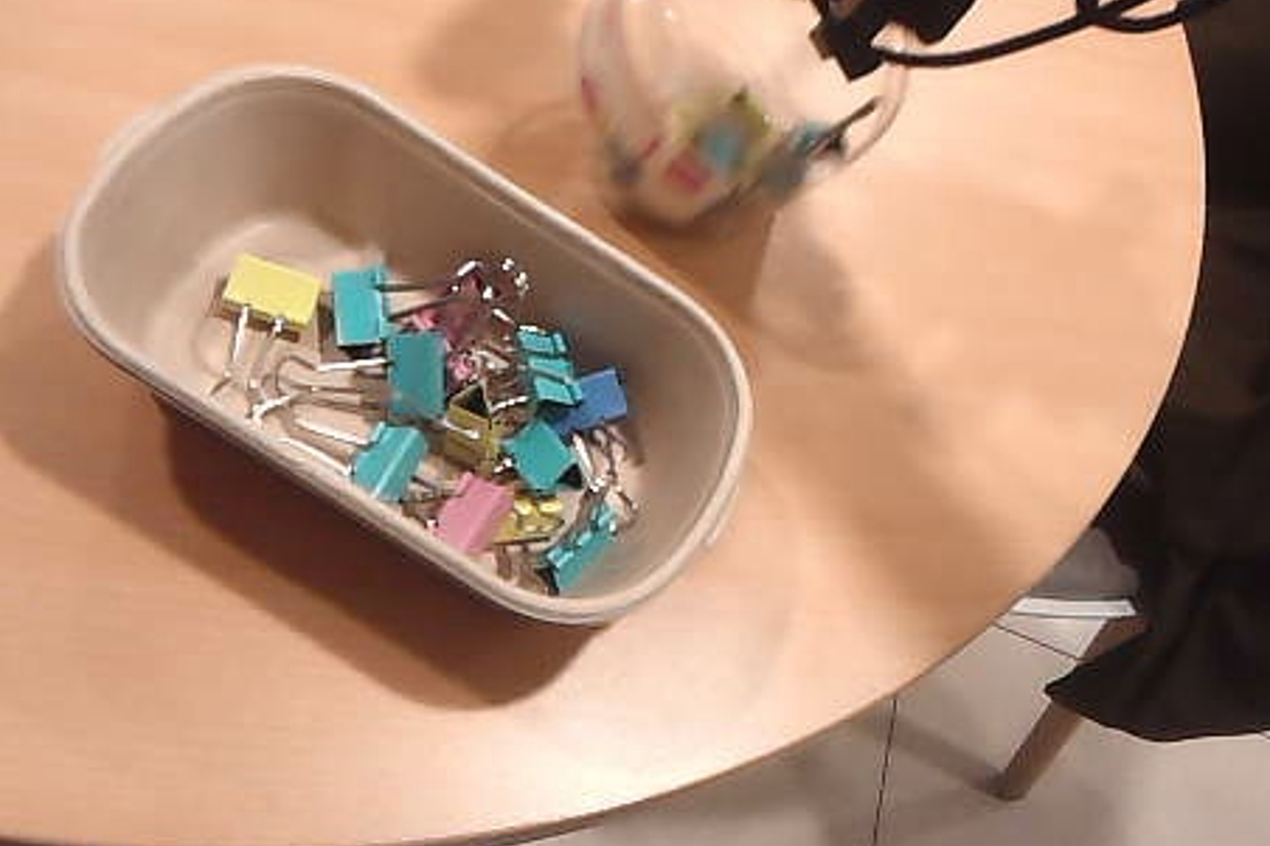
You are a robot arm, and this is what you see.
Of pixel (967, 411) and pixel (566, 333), pixel (967, 411) is lower.
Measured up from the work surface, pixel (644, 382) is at 1 in.
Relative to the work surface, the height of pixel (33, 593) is 0 in.
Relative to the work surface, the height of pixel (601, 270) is 2 in.
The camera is 14 in above the work surface.
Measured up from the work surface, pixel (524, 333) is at 1 in.
